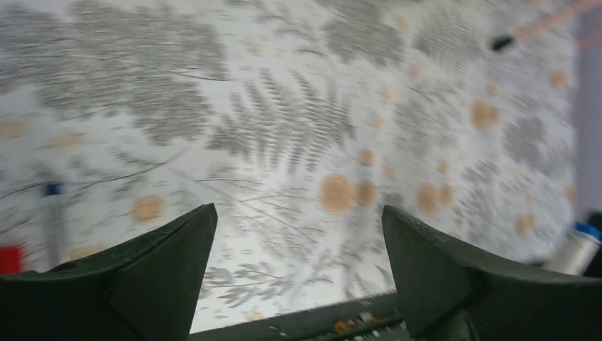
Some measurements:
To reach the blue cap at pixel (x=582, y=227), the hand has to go right.
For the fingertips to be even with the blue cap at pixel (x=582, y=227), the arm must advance 38 mm.
